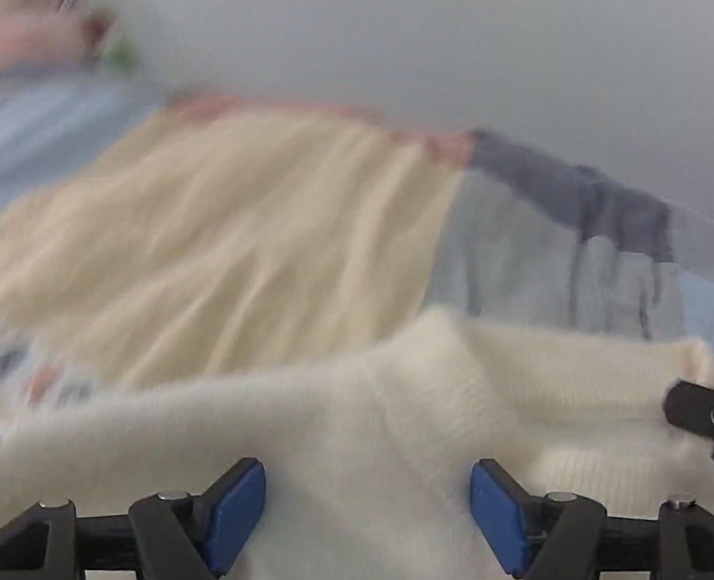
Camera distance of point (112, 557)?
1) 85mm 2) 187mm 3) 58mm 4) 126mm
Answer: 1) 85mm
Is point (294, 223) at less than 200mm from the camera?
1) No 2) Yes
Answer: 1) No
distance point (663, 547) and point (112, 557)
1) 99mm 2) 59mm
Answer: 1) 99mm
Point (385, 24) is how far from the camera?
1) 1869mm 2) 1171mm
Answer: 2) 1171mm
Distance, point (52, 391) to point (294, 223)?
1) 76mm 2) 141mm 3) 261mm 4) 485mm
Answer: 2) 141mm
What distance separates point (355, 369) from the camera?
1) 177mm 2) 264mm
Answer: 1) 177mm
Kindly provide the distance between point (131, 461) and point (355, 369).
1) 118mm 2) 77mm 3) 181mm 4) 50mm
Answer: 2) 77mm
